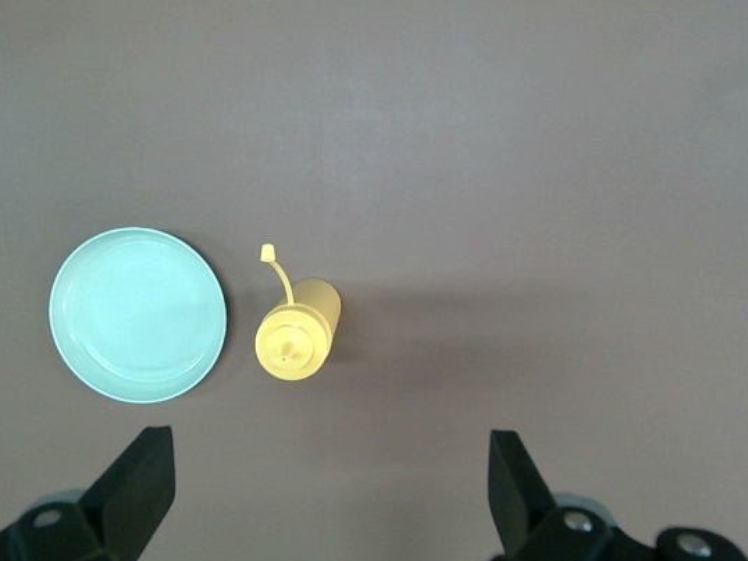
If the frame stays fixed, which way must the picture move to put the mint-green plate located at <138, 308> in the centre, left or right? Right
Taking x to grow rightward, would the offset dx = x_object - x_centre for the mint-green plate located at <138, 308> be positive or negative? Negative
